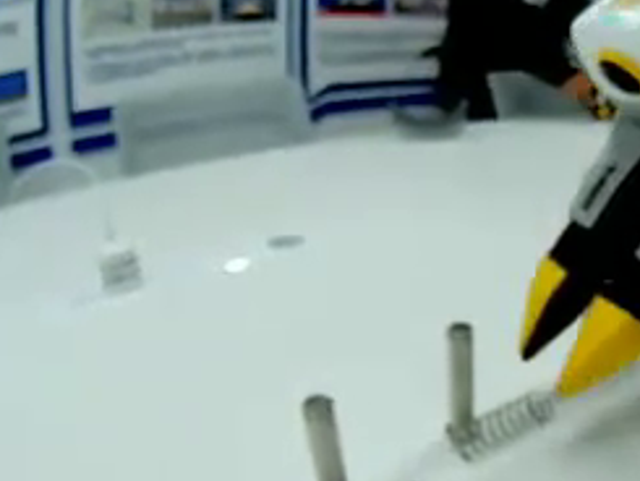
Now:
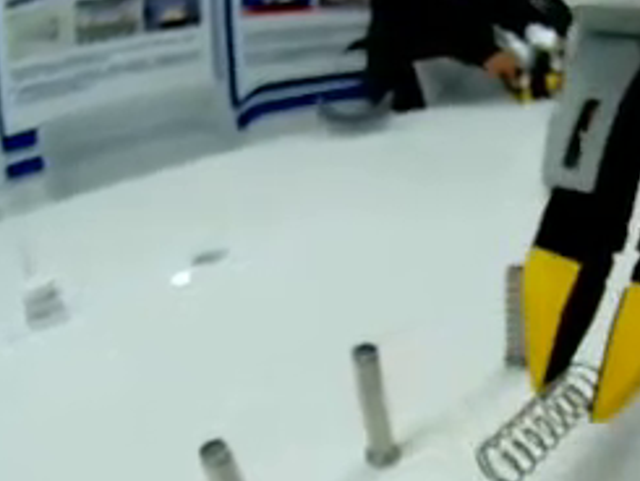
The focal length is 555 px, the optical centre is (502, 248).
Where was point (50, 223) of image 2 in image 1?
[119, 197]
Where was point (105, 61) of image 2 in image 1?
[179, 48]
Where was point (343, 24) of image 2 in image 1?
[417, 31]
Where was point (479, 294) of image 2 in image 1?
hidden
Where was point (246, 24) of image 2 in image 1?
[321, 23]
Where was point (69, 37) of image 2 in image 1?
[144, 22]
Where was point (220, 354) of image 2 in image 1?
[291, 331]
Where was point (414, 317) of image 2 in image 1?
[482, 313]
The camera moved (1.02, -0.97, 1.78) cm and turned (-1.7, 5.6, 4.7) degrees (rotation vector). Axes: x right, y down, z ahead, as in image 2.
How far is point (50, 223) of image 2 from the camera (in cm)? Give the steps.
In image 1: (119, 197)
Lens distortion: too large to triangulate
Depth by eye ≈ 62.3 cm
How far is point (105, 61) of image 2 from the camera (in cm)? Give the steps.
In image 1: (179, 48)
Lens distortion: too large to triangulate
Depth by eye ≈ 159.0 cm
